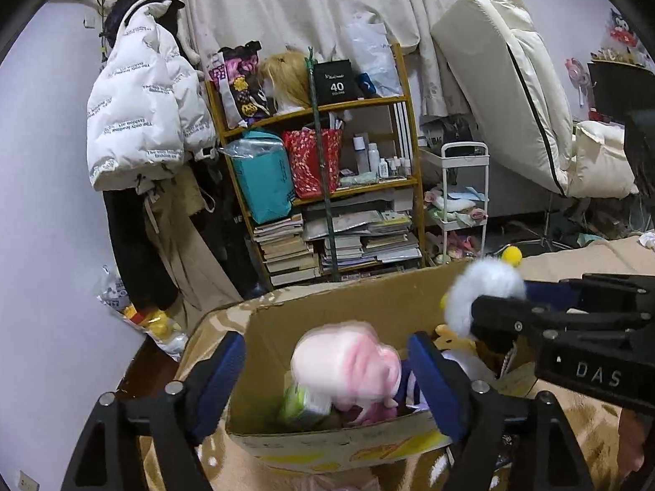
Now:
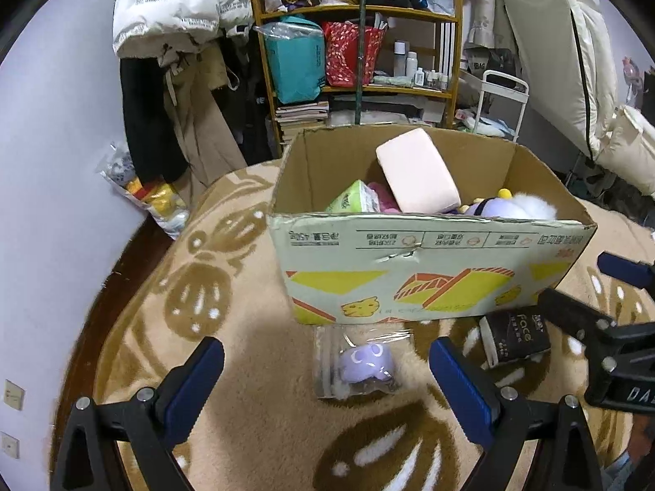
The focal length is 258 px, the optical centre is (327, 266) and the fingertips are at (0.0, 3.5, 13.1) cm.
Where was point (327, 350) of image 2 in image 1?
out of view
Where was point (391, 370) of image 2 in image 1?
out of view
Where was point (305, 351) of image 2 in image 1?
out of view
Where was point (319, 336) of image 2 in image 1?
[297, 484]
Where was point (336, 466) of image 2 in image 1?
out of view
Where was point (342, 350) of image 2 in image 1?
out of view
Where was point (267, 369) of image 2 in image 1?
out of view
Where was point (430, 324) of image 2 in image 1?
[396, 464]
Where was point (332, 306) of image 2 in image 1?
[301, 468]
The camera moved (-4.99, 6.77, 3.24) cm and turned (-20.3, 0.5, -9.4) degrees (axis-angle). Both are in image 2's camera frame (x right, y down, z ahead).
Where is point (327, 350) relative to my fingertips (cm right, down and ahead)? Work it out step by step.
In image 1: out of view, so can't triangulate
Depth by eye ≈ 19.3 cm
Right of the camera ≈ 0.0 cm
Down from the camera ≈ 6.5 cm
Offset = (right, down, depth) − fingertips = (0.0, 6.5, 19.3) − (0.0, 3.5, 13.1) = (0.0, 3.0, 6.2) cm
Is that point where the fingertips would close? no
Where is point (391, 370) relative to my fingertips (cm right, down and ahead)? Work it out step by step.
In image 1: out of view, so can't triangulate
Depth by eye ≈ 17.4 cm
Right of the camera ≈ 4.7 cm
Down from the camera ≈ 7.6 cm
Offset = (right, down, depth) − fingertips = (4.7, 7.6, 17.4) − (0.0, 3.5, 13.1) = (4.7, 4.1, 4.3) cm
Is that point where the fingertips would close? no
